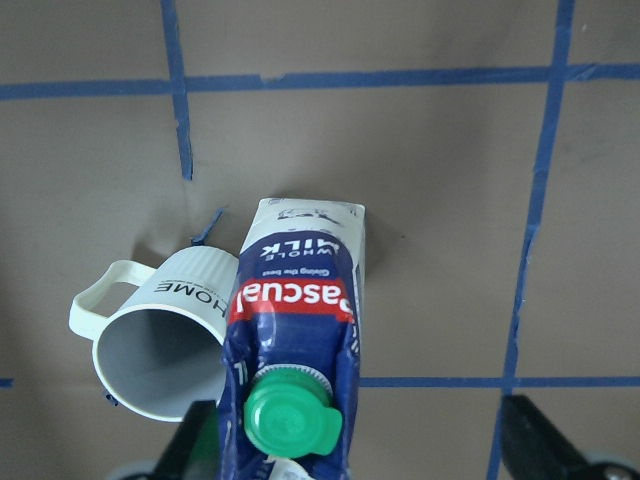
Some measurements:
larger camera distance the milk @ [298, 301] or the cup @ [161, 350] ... the cup
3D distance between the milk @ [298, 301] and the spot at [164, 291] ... 132 millimetres
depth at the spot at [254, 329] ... 171 millimetres
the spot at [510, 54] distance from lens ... 291 millimetres
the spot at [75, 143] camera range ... 320 millimetres
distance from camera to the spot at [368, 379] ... 385 millimetres
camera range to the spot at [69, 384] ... 396 millimetres
